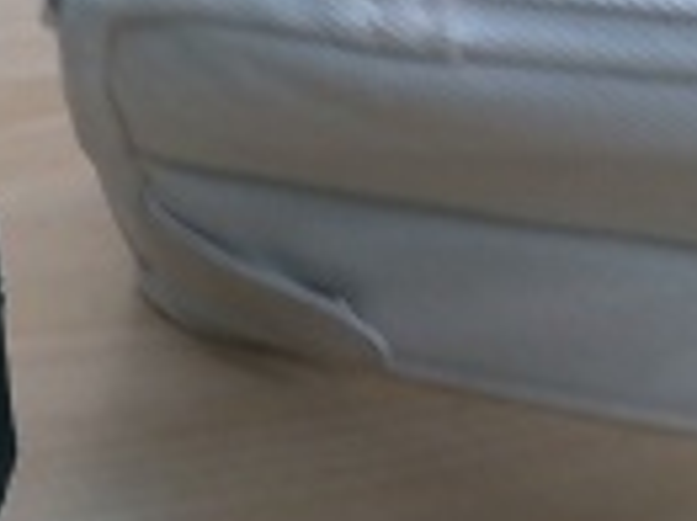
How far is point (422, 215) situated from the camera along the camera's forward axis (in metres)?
0.16

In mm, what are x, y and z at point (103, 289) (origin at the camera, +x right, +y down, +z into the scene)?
(-43, 5, 202)

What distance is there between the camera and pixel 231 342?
0.646ft

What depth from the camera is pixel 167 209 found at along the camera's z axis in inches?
6.49

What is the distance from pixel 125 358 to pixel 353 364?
38 millimetres

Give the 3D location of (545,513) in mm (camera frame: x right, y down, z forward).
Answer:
(31, 40, 182)

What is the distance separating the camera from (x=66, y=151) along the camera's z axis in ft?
0.73

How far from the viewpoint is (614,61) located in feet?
0.43

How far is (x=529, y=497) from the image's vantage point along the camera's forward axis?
0.602 ft

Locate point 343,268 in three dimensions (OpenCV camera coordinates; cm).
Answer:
(-0.1, 0.1, 16.8)

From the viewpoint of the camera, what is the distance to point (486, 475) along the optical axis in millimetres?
185

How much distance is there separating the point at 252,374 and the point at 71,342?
3.1 centimetres

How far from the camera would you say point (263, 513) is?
0.18m

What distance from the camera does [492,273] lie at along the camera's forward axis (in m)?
0.17

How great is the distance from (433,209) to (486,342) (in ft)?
0.11

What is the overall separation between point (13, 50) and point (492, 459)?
130 millimetres
